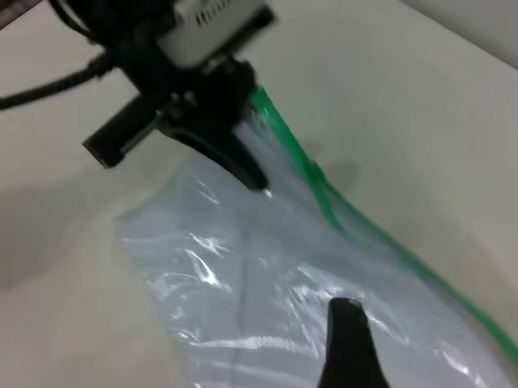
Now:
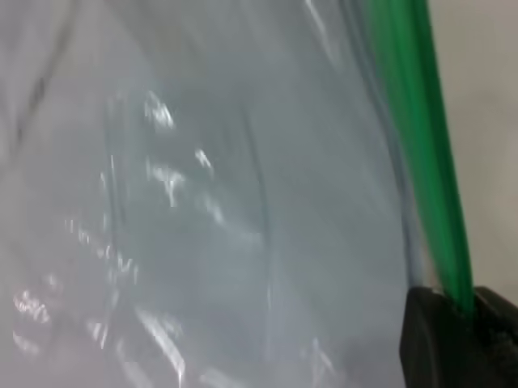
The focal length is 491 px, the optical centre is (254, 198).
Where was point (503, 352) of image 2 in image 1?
on the gripper
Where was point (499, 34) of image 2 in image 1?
[455, 220]
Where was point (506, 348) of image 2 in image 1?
on the gripper
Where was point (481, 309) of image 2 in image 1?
on the gripper
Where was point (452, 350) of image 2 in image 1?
on the gripper
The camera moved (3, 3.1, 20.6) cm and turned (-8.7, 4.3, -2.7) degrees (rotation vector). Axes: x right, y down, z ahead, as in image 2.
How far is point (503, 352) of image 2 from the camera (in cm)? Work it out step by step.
Match in image 1: it moves with the camera, so can't triangulate
Estimated depth ≈ 9.9 cm
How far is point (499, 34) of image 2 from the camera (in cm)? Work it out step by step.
Match in image 1: (455, 220)
Lens distortion: small
Corrected for the turn = (455, 220) rotated by (8.7, -4.3, 2.7) degrees = (414, 154)
Disparity in y = 154 - 34 = 120 px
Pixels from centre = 154 - 198 = -44 px
Depth = (focal length · move down - pixels from centre · move ahead) / disparity = (491 · 3.1 - (-44) · 20.6) / 120 = (1522.1 - (-906.4)) / 120 = 2428.5 / 120 = 20.2 cm
